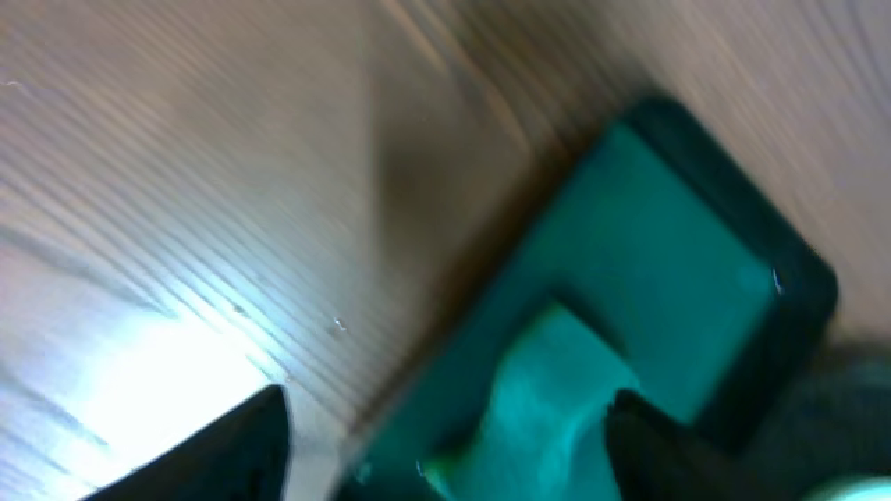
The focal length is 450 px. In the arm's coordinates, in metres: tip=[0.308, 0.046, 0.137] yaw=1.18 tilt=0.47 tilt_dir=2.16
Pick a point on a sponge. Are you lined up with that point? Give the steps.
Sponge: pixel (550, 390)
Where the gripper would land: (368, 295)
Gap right in the image ~ 0.091 m
Gap up in the image ~ -0.048 m
Image right, in the arm's axes = (cos(yaw), sin(yaw)) = (cos(1.18), sin(1.18)) = (0.381, 0.925)
Image up, in the arm's axes = (-sin(yaw), cos(yaw)) = (-0.925, 0.381)
Move = gap right * image right + gap up * image up = 0.091 * (0.381, 0.925) + (-0.048) * (-0.925, 0.381) = (0.079, 0.066) m
New position = tip + move = (0.308, 0.046) + (0.079, 0.066) = (0.387, 0.112) m
Length of the move = sqrt(0.079**2 + 0.066**2) = 0.103 m
Lined up (within 0.02 m)? 0.103 >= 0.02, so no
